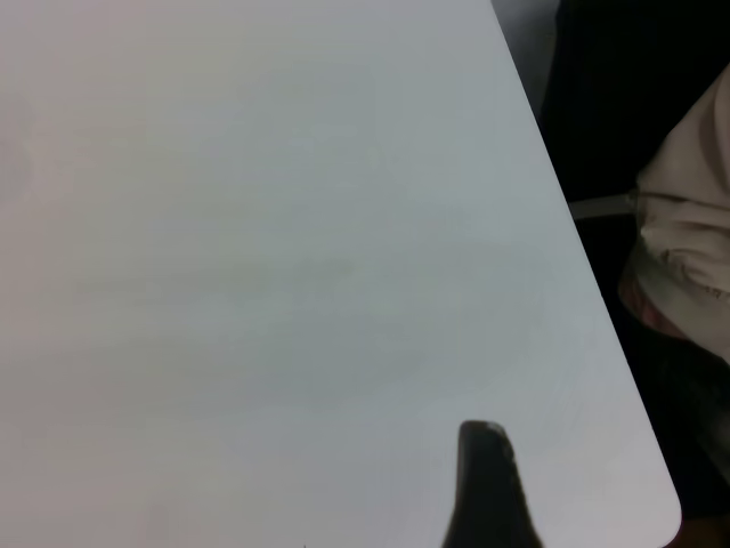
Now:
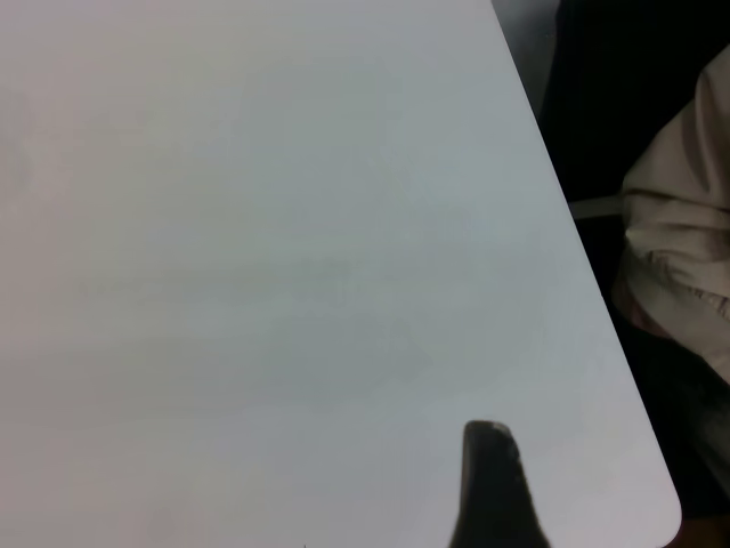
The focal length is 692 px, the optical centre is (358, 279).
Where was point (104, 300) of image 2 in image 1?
[103, 301]
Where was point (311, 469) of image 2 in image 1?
[310, 470]
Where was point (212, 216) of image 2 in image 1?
[211, 217]
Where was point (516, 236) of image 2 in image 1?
[515, 237]
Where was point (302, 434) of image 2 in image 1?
[301, 434]
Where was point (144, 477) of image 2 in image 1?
[142, 478]
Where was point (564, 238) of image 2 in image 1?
[563, 238]
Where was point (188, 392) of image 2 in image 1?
[187, 392]
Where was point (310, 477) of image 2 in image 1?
[308, 478]
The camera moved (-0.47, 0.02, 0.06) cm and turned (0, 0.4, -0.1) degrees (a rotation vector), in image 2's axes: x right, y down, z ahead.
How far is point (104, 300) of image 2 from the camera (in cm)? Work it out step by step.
Match in image 1: (103, 301)
Lens distortion: small
Without the rotation = (103, 301) rotated by (0, -0.4, 0.1) degrees = (97, 301)
Parallax in x = 97 - 104 = -7 px, too small to triangulate
Estimated depth ≈ 49.8 cm
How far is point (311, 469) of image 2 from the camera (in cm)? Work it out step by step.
Match in image 1: (310, 470)
Lens distortion: small
Without the rotation = (310, 470) rotated by (0, -0.4, 0.1) degrees = (305, 470)
Parallax in x = 305 - 311 = -6 px, too small to triangulate
Estimated depth ≈ 44.3 cm
